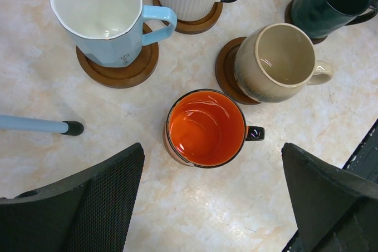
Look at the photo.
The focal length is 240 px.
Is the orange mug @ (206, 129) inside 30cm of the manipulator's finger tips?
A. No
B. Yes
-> B. Yes
